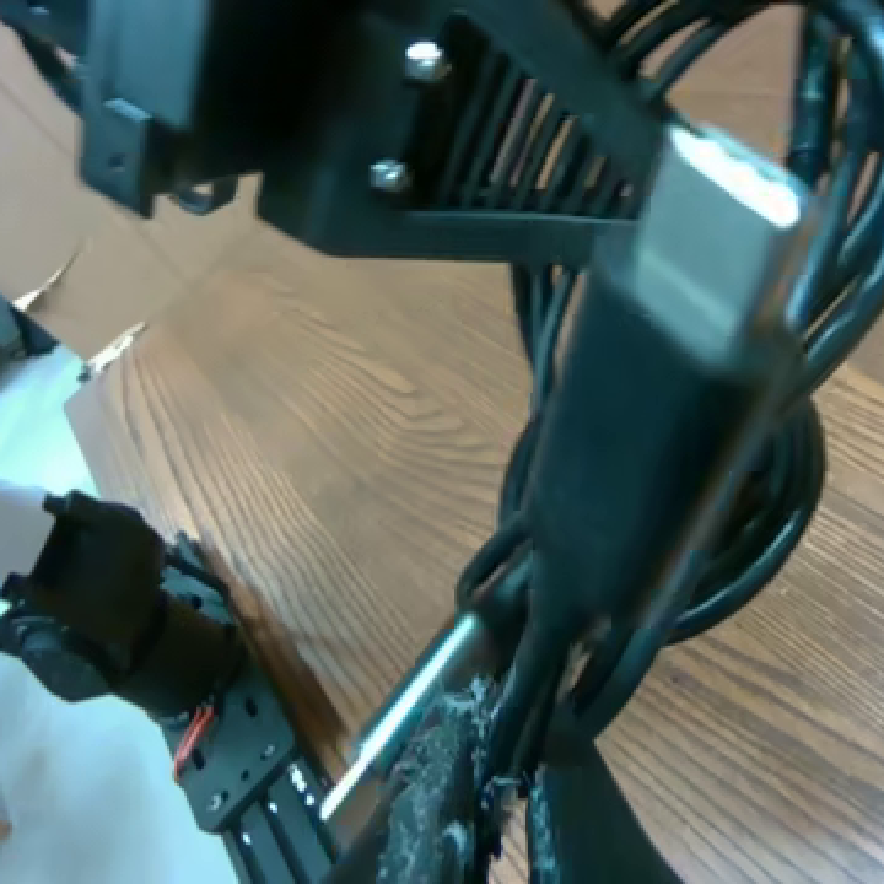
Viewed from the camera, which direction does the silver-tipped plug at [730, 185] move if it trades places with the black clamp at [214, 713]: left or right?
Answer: left
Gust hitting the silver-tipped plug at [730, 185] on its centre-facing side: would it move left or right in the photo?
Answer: right
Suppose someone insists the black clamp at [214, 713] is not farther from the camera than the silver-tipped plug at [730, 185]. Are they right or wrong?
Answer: wrong
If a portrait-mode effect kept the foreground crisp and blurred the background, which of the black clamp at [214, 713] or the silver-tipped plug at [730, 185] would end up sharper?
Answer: the silver-tipped plug
